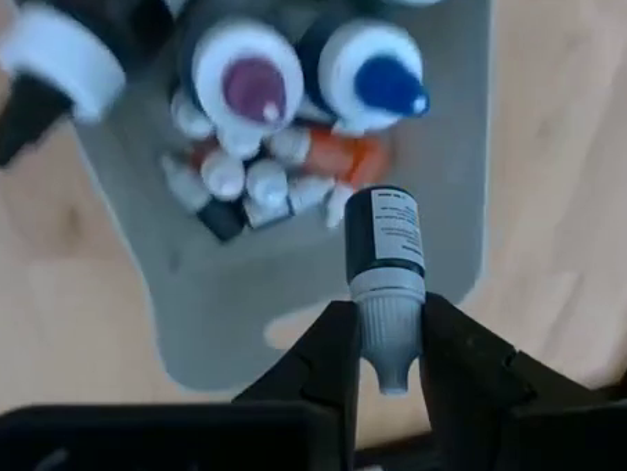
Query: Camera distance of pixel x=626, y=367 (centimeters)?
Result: 45.3 cm
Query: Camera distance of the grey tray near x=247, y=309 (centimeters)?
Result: 27.1 cm
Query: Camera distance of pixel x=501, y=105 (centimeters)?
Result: 24.8 cm
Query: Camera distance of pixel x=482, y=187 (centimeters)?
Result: 27.4 cm
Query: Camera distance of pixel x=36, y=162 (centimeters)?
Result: 19.8 cm
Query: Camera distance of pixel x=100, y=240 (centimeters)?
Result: 22.3 cm
